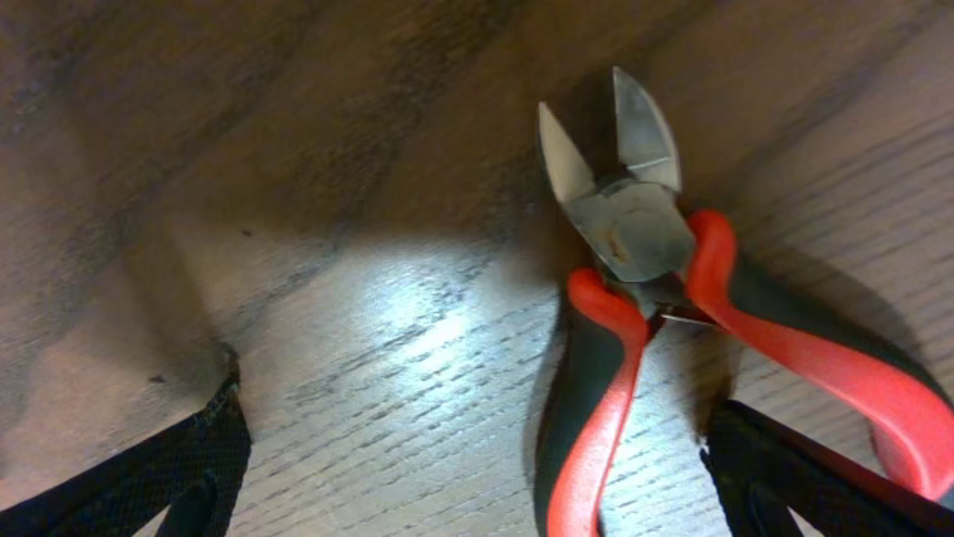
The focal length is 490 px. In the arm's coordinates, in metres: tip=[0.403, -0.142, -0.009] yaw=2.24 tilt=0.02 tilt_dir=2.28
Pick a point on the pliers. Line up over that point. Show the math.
Pliers: pixel (674, 267)
Going straight down, the gripper lands at: (471, 432)
Gap right in the image ≈ 0.029 m
Gap up in the image ≈ 0.042 m
Image right, in the arm's axes = (cos(yaw), sin(yaw)) = (cos(2.24), sin(2.24)) = (-0.620, 0.784)
Image up, in the arm's axes = (-sin(yaw), cos(yaw)) = (-0.784, -0.620)
Move = gap right · image right + gap up · image up = 0.029 · (-0.620, 0.784) + 0.042 · (-0.784, -0.620) = (-0.051, -0.003) m
New position = tip + move = (0.403, -0.142) + (-0.051, -0.003) = (0.352, -0.145) m
Distance to move = √((-0.051)² + (-0.003)²) = 0.051 m
Lined up to begin with (within 0.02 m)? 0.051 ≥ 0.02, so no
